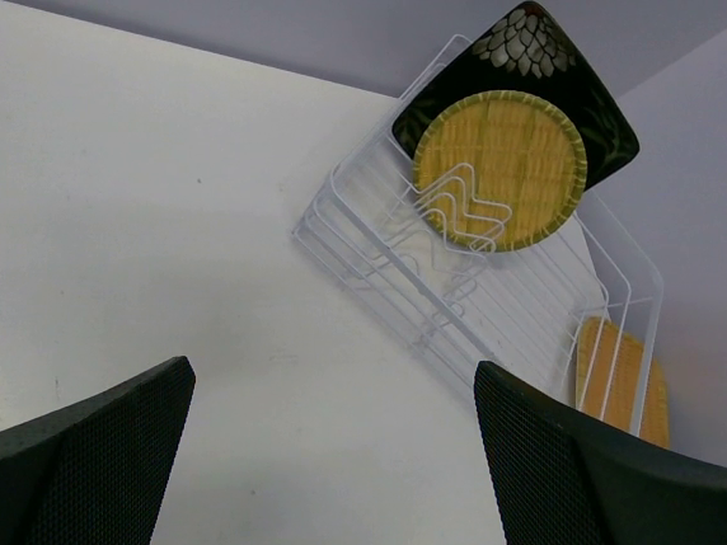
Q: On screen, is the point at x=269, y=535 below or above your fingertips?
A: below
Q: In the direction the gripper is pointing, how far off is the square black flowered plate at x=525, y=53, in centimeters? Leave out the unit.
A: 40.1
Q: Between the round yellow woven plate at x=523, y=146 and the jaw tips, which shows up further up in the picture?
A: the round yellow woven plate at x=523, y=146
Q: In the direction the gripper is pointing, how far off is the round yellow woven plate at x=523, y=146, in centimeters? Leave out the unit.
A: 36.9
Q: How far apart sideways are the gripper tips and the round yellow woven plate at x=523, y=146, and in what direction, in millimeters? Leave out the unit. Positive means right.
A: 177
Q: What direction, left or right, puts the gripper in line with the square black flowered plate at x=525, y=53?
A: right
